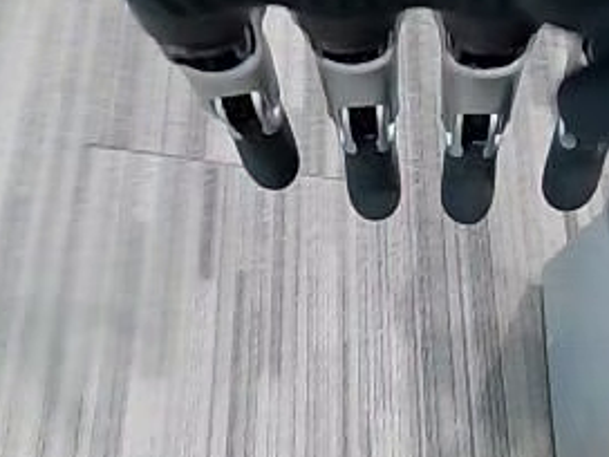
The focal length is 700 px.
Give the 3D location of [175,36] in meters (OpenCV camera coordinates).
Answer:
(-0.020, -0.030, 0.123)

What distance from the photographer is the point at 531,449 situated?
65.0 cm

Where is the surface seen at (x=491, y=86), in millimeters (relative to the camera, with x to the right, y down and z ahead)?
(41, -31, 153)

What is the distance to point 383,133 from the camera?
0.588 ft

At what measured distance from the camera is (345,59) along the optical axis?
15.4 cm

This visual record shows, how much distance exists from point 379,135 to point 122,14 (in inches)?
25.88

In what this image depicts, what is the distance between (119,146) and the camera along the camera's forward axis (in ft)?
2.327

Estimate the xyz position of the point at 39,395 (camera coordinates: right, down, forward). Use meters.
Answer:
(-0.209, 0.137, 0.603)

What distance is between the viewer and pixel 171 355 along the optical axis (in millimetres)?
630

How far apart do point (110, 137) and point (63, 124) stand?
0.040 meters

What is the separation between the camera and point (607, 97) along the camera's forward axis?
0.065 metres

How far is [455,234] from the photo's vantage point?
75.3cm

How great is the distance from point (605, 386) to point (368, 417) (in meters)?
0.219

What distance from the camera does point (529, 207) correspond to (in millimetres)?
802

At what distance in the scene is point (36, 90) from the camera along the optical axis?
0.719m
